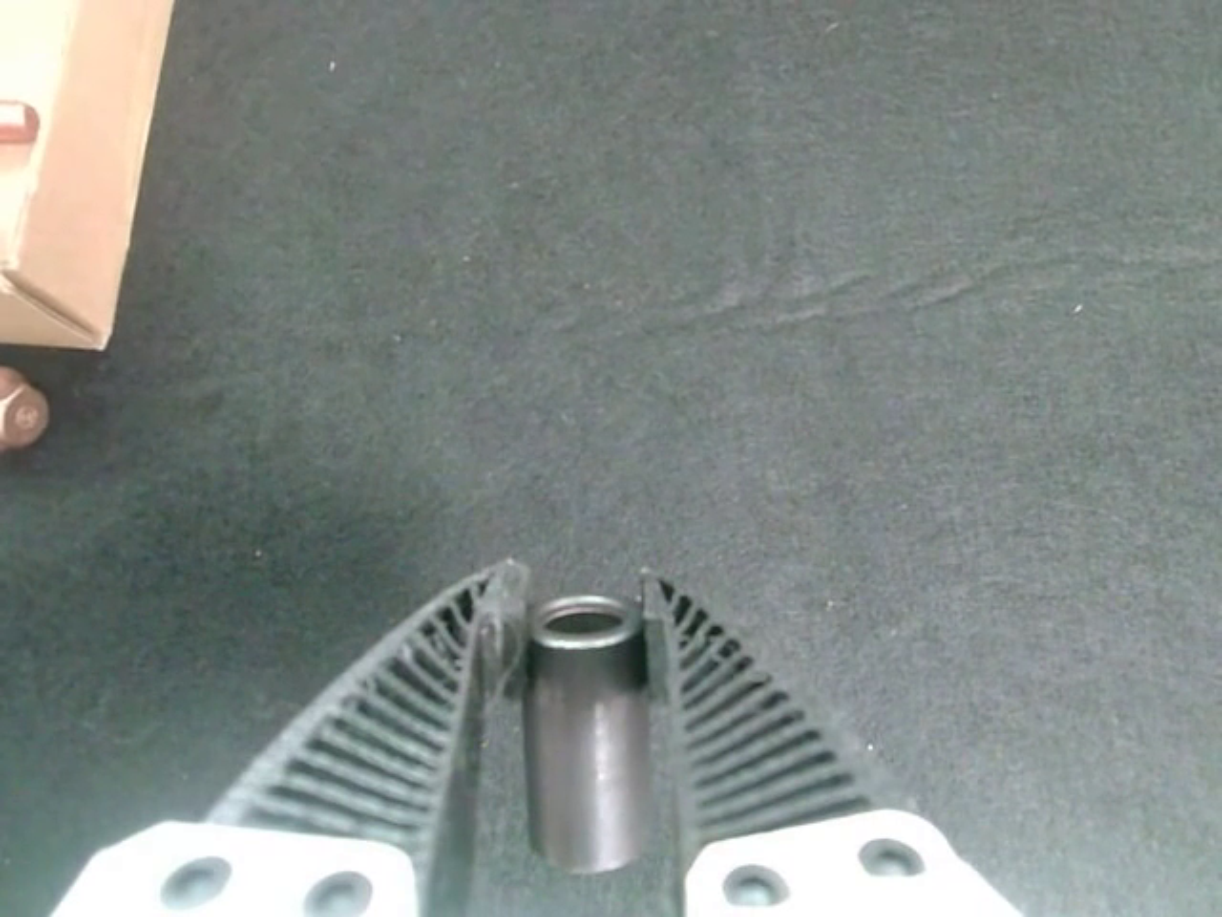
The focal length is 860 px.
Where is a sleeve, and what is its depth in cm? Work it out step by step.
Position in the image: (579, 726)
Edges: (586, 597), (586, 874)
Size in pixels = 874 - 597 = 277 px
Actual size ≈ 4.1 cm
Depth = focal length × actual size / size in pixels = 860 × 4.1 / 277 = 12.7 cm
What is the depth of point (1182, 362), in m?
0.229
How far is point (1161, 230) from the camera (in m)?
0.240
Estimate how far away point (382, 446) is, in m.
0.217
